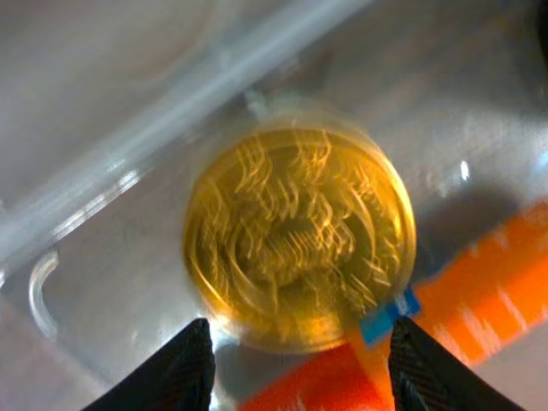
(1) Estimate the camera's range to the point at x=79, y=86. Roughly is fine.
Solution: It's about 4 inches away.
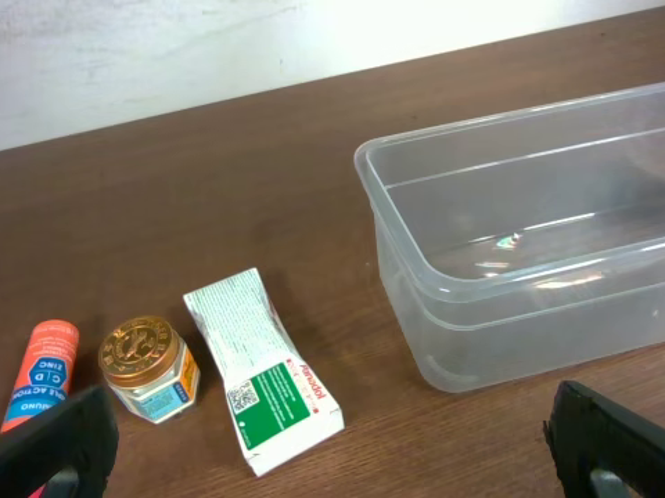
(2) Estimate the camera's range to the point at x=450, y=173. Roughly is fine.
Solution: It's about 12 inches away.
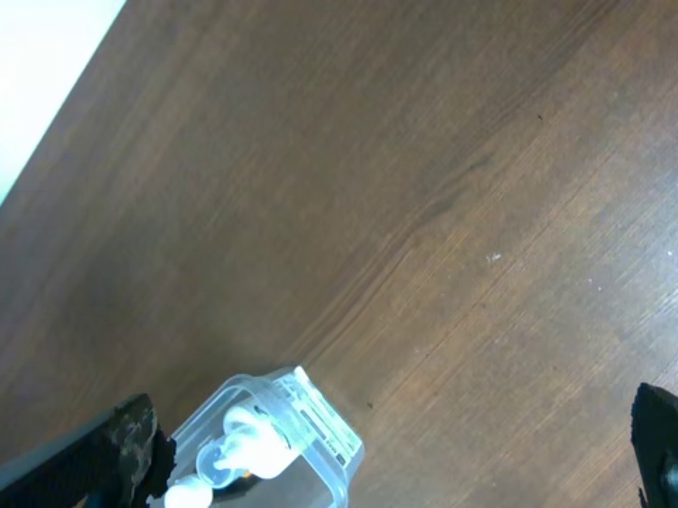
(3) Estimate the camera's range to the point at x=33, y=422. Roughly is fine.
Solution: It's about 22 inches away.
